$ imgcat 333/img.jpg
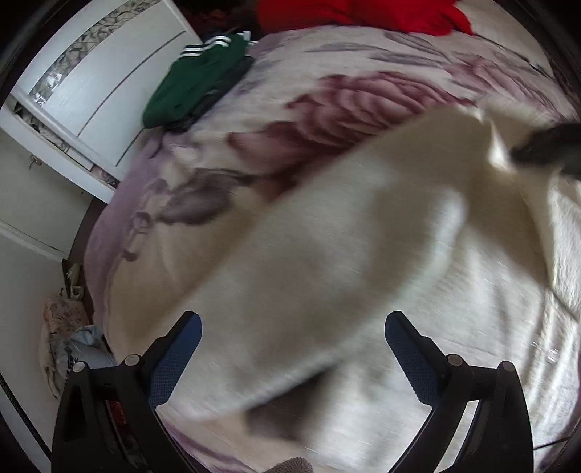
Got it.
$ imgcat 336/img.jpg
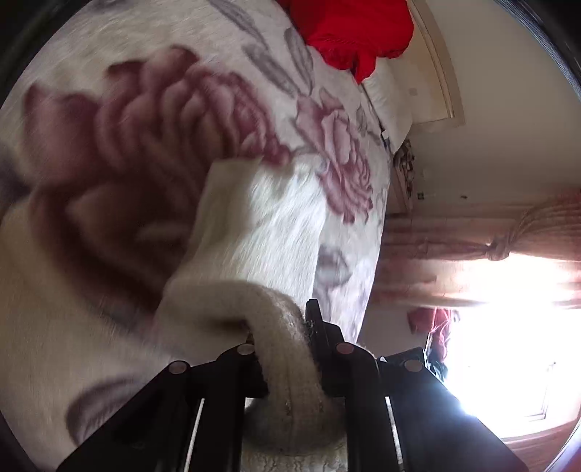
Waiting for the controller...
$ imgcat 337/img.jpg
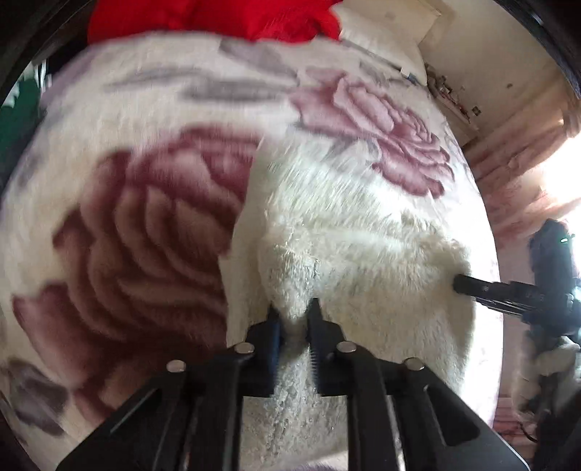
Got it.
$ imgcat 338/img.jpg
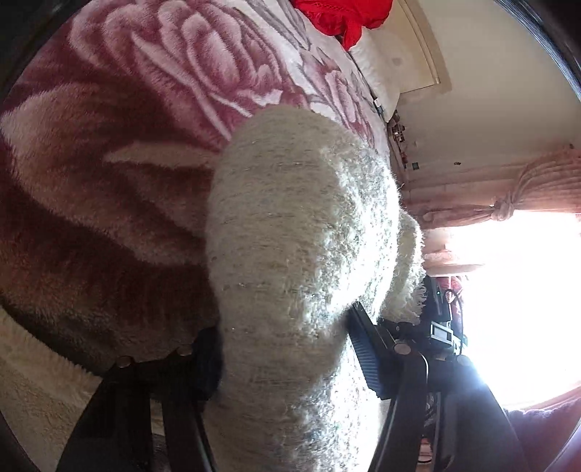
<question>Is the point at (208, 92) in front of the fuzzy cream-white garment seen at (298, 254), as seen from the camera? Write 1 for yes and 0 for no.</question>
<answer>0</answer>
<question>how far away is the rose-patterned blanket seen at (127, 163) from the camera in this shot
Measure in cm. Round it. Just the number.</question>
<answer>10</answer>
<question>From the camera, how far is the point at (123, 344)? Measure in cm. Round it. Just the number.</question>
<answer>9</answer>
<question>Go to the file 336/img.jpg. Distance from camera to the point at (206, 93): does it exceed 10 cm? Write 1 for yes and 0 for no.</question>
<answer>1</answer>
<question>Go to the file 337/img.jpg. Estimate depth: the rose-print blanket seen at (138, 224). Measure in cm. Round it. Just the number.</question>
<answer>19</answer>
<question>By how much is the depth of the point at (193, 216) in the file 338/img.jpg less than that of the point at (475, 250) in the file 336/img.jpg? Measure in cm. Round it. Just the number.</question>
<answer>103</answer>
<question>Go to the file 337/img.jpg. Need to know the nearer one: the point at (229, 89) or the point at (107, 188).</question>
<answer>point at (107, 188)</answer>
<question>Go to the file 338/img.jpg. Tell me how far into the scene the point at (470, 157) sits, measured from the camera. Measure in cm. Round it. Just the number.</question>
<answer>144</answer>
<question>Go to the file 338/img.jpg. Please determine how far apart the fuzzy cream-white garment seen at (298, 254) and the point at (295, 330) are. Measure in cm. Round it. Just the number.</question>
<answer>3</answer>
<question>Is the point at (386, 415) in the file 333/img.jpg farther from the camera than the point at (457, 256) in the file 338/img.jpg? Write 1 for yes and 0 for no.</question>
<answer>0</answer>
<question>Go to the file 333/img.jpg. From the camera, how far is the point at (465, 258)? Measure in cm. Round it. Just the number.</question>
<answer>16</answer>
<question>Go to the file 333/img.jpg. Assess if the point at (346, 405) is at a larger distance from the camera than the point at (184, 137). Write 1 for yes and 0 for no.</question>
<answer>0</answer>
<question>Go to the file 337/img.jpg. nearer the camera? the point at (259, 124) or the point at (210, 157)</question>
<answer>point at (210, 157)</answer>
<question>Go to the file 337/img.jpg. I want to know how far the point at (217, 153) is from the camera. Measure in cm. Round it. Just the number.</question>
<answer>26</answer>
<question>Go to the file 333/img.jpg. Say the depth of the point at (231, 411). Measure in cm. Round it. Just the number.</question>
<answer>19</answer>
